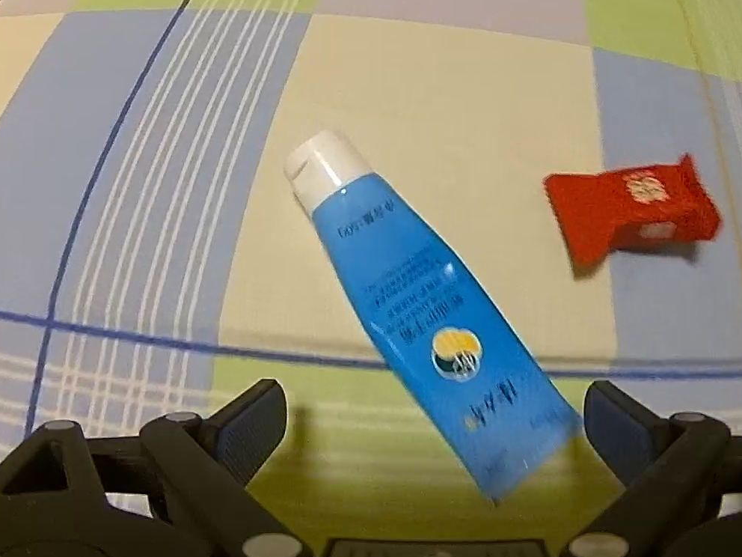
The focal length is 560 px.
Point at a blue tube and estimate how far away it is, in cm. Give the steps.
Pixel: (421, 302)
Endpoints: (300, 146), (539, 467)
Apparent size = √((539 − 300)² + (467 − 146)²) = 400 px
Real size ≈ 13.9 cm
Depth = focal length × real size ÷ apparent size = 560 × 13.9 ÷ 400 = 19.5 cm
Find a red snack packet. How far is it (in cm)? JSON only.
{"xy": [634, 212], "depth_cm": 20.2}
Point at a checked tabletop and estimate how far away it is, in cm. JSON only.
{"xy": [421, 78], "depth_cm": 24.7}
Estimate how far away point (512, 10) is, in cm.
27.7
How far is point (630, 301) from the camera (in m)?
0.212
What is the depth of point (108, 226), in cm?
19.6
